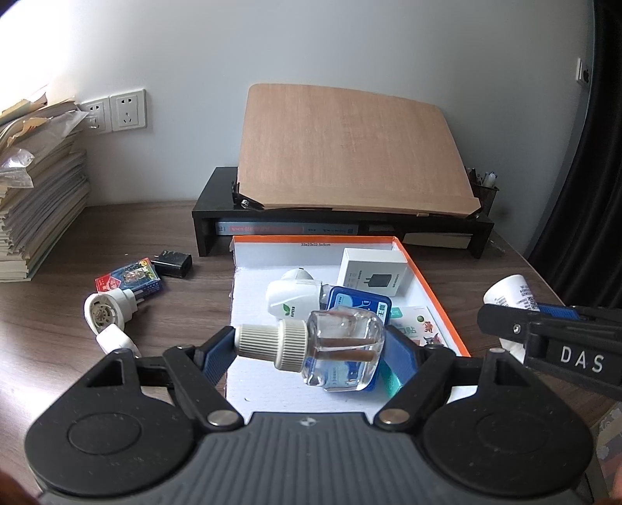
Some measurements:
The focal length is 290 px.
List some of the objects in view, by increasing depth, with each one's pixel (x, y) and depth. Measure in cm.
- white plastic device: [112, 338], 22.9 cm
- white cardboard box: [252, 385], 25.5 cm
- blue box: [381, 305], 25.6 cm
- white plastic device: [116, 306], 26.4 cm
- white plug-in device: [294, 296], 29.3 cm
- small red blue box: [140, 276], 33.8 cm
- white charger box: [378, 272], 34.4 cm
- black power adapter: [171, 263], 36.2 cm
- black pen holder: [486, 195], 55.2 cm

